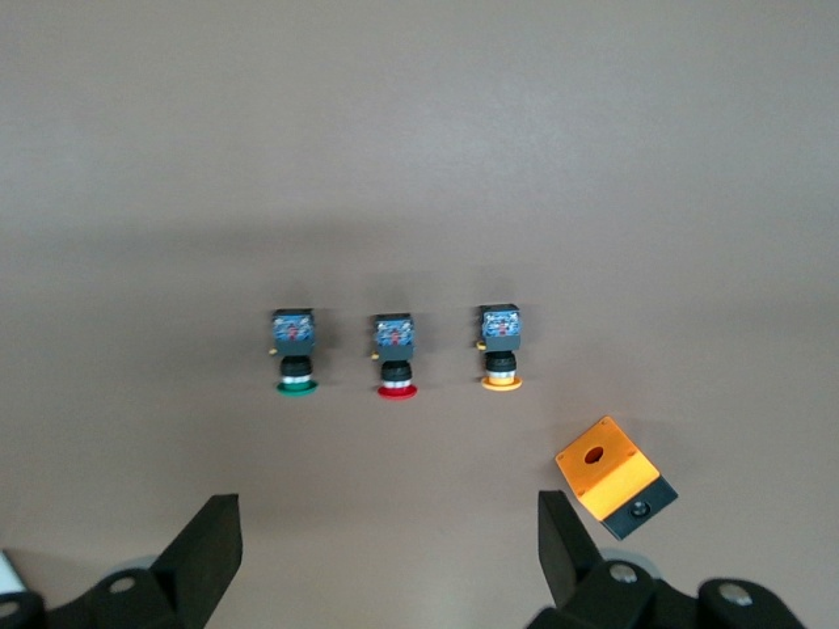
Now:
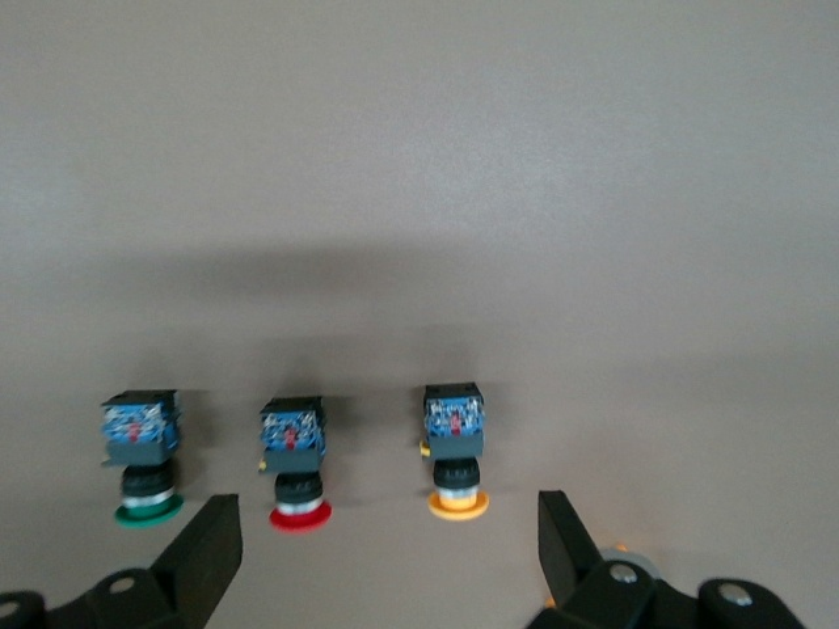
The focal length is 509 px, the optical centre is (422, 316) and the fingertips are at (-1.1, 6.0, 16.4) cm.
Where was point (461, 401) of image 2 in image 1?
[506, 313]
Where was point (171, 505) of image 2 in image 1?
[310, 385]
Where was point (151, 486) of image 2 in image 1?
[300, 370]
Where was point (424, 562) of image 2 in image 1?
[474, 426]
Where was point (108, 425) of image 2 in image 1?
[276, 328]
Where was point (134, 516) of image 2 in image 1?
[289, 389]
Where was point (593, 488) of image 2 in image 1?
[591, 377]
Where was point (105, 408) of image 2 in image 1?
[274, 317]
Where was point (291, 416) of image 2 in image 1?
[396, 322]
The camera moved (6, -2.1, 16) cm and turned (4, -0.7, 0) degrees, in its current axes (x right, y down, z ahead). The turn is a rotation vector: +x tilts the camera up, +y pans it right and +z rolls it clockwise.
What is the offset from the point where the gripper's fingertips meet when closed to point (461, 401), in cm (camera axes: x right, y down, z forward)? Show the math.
Match in image 1: (506, 313)
Lens distortion: small
Without the rotation = (506, 313) rotated by (-4, 0.7, 0) degrees = (513, 349)
Disparity in x = 513 - 461 = 52 px
Pixels from centre = 513 - 422 = 91 px
Depth = (focal length · move right - pixels from centre · move ahead) / disparity = (509 · 6 - 91 · 16) / 52 = (3054 - 1456) / 52 = 1598 / 52 = 30.7 cm
Right of the camera = (x - centre x) · depth / focal length = (461 - 422) · 30.7 / 509 = 2.4 cm
Down from the camera = (y - centre y) · depth / focal length = (401 - 316) · 30.7 / 509 = 5.1 cm
From the fingertips = (right, down, depth) - fingertips = (2.4, 5.1, 30.7) - (-1.1, 6.0, 16.4) = (3.5, -0.9, 14.3) cm
Between the fingers? no
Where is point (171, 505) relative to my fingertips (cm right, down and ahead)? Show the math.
Match in image 1: (310, 385)
Lens distortion: small
Without the rotation = (310, 385) rotated by (-4, 0.7, 0) degrees = (315, 421)
Disparity in x = 315 - 171 = 144 px
Pixels from centre = 315 - 422 = -107 px
Depth = (focal length · move right - pixels from centre · move ahead) / disparity = (509 · 6 - (-107) · 16) / 144 = (3054 - (-1712)) / 144 = 4766 / 144 = 33.1 cm
Right of the camera ≈ -16.5 cm
Down from the camera ≈ 12.4 cm
From the fingertips = (right, down, depth) - fingertips = (-16.5, 12.4, 33.1) - (-1.1, 6.0, 16.4) = (-15.4, 6.4, 16.7) cm
Between the fingers? no
